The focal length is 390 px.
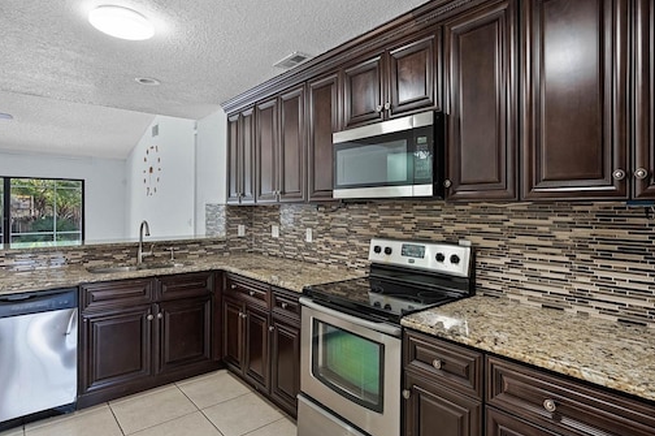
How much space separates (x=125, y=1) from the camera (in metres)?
1.92

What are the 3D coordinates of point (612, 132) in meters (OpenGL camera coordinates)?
(1.03, 0.31, -1.35)

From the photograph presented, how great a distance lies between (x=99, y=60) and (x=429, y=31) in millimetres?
2241

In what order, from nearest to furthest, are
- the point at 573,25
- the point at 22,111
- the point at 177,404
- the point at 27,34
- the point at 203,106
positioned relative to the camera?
the point at 573,25, the point at 27,34, the point at 177,404, the point at 203,106, the point at 22,111

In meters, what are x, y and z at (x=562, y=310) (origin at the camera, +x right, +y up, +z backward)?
(1.09, -0.43, -1.77)

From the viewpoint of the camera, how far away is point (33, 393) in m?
2.56

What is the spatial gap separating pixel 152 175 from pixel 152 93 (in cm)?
356

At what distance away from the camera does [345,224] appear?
9.80 ft

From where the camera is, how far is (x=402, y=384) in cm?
174

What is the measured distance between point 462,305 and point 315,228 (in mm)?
1605

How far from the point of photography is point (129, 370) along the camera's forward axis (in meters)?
2.94

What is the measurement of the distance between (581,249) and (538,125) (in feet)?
2.02

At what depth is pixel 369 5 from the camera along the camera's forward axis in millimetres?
1940

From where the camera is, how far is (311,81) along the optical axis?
2.77 meters

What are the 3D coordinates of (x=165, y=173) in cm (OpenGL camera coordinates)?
(-248, 69, -602)

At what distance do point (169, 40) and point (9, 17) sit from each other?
2.54 ft

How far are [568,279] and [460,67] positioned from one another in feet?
3.67

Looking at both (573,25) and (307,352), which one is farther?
(307,352)

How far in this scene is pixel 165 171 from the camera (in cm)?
600

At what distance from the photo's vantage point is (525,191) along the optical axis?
1.61 m

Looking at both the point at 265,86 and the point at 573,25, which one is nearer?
the point at 573,25

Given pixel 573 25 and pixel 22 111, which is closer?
pixel 573 25

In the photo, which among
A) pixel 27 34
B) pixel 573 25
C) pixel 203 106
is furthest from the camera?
pixel 203 106
